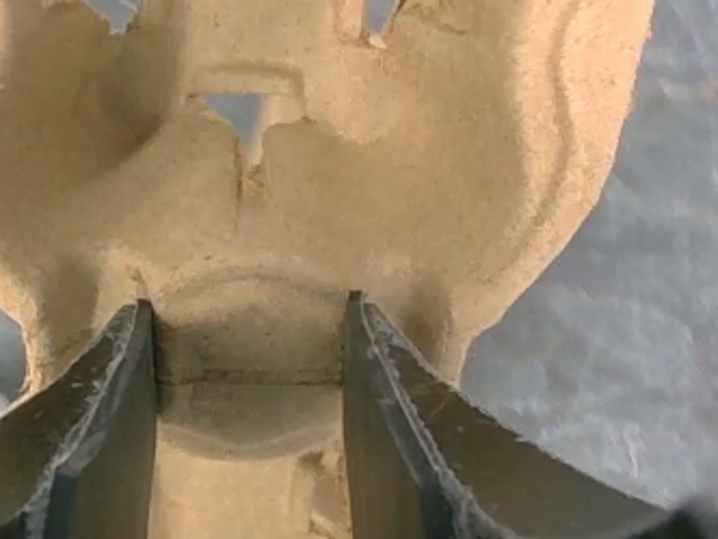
Q: In this photo, does the surface at column 299, row 423 lie less than 70 mm from the point the shot was taken from? Return JSON.
A: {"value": false}
Q: how far between the surface at column 483, row 200 and the surface at column 299, row 423
Use millimetres. Return JSON.
A: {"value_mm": 47}
Q: Please report the distance between the lens and the surface at column 654, row 317. Use millimetres. Return JSON.
A: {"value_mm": 484}
Q: What is the distance between the surface at column 682, row 275 and the surface at column 450, row 83, measured point to point in millimetres? Return JSON.
A: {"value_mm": 362}
Q: please estimate depth for the surface at column 682, row 275
Use millimetres. Return JSON.
A: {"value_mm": 487}
Q: Is the gap between the camera and the surface at column 158, row 247 smaller than 300 mm? Return JSON.
A: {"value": true}
Q: I'd like the distance from the camera to the surface at column 450, row 83. Use millimetres. Return JSON.
A: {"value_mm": 157}
Q: what is distance between the surface at column 158, row 247 and the surface at column 9, row 44
Use millimetres. Return JSON.
A: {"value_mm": 39}
